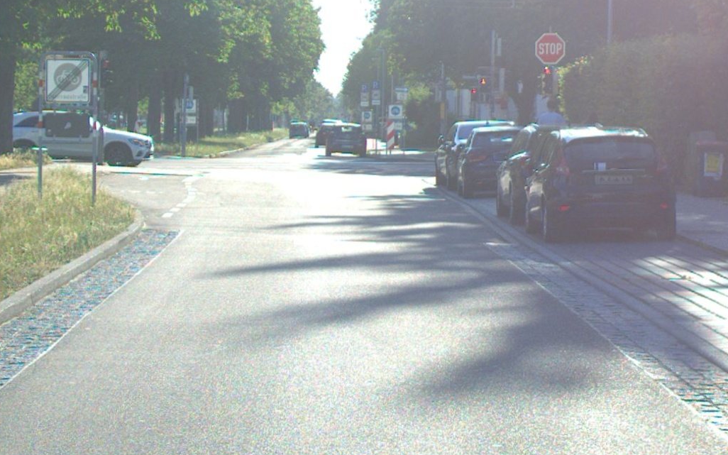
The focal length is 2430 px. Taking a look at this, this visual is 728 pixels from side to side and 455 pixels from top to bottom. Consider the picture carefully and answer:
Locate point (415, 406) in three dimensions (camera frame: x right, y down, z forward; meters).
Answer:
(0.27, 0.91, 12.53)

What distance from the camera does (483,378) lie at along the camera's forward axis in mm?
13952

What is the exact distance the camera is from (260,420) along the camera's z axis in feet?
38.9

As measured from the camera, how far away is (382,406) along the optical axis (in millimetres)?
12591

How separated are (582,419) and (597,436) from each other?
22.3 inches

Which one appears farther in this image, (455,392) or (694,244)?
(694,244)

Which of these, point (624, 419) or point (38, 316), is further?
point (38, 316)

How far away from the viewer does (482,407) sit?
12570mm

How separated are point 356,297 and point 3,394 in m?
7.31

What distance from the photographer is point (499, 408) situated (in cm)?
1255

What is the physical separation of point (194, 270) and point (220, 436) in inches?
440

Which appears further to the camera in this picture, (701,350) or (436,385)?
(701,350)

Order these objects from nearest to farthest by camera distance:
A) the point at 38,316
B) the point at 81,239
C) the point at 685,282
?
the point at 38,316
the point at 685,282
the point at 81,239

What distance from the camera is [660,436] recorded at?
1178 cm

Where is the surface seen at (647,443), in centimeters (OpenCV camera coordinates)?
(132, 100, 1133)

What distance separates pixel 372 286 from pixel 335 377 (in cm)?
735

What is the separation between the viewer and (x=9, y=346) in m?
15.7

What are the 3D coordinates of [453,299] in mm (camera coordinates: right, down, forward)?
(720, 580, 19661)

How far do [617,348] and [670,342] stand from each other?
758 millimetres

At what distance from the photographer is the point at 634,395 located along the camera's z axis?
13.3m

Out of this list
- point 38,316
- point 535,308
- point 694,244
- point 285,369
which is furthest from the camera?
point 694,244

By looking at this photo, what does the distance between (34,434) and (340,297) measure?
28.0 ft

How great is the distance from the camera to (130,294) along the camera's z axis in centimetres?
1960
